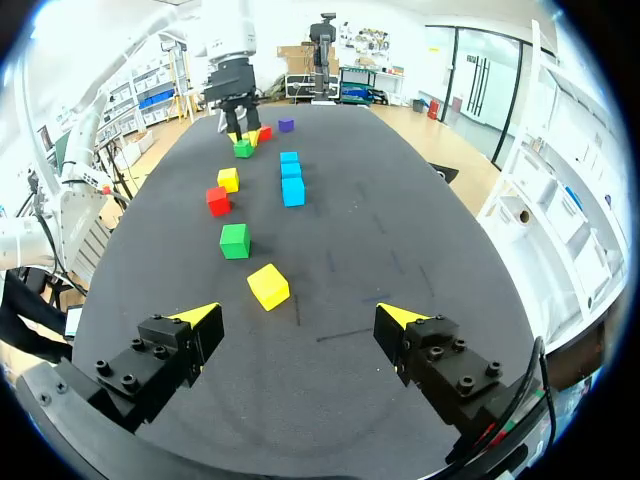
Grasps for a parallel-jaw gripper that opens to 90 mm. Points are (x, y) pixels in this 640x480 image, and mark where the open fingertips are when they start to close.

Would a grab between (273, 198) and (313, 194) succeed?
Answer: Yes

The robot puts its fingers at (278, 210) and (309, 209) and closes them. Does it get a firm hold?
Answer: No

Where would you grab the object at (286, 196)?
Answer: [[276, 197], [310, 194]]

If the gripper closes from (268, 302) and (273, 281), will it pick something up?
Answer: No

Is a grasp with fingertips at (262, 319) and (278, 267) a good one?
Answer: Yes

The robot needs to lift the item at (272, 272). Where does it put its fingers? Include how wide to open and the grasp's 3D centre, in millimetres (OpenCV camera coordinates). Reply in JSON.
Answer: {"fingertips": [[249, 305], [290, 278]], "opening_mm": 52, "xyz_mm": [-38, 61, 213]}

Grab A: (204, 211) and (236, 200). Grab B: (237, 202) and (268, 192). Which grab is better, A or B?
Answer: A

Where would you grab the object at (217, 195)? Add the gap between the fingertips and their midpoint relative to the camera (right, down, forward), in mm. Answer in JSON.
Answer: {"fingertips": [[204, 210], [235, 200]], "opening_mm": 51, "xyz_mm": [-133, -43, 305]}

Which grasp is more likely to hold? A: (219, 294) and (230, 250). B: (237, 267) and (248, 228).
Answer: B

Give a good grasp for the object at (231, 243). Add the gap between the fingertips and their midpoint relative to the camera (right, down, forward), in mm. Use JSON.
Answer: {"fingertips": [[218, 246], [258, 245]], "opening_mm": 52, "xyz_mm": [-85, 16, 253]}

